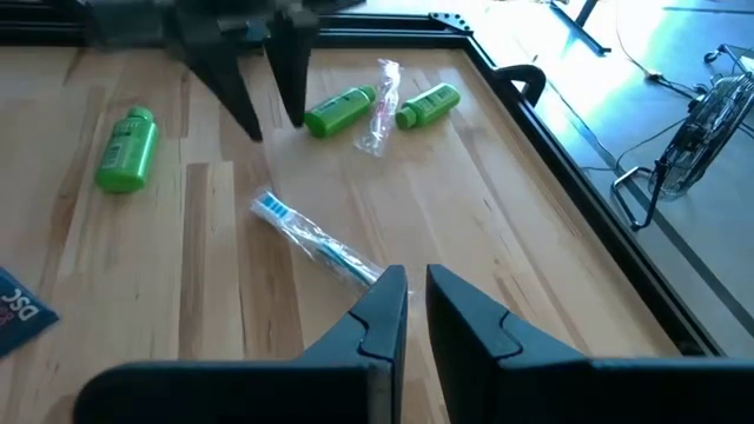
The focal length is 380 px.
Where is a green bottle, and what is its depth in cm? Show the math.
Location: (121, 176)
Edges: (107, 143), (151, 158)
Apparent size = sqrt((151 - 107)**2 + (158 - 143)**2) = 46 px
True size ~ 4.1 cm
Depth = focal length * true size / apparent size = 380 * 4.1 / 46 = 33.9 cm
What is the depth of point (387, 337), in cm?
6.4
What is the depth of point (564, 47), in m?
2.73
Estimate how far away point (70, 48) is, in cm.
46.5
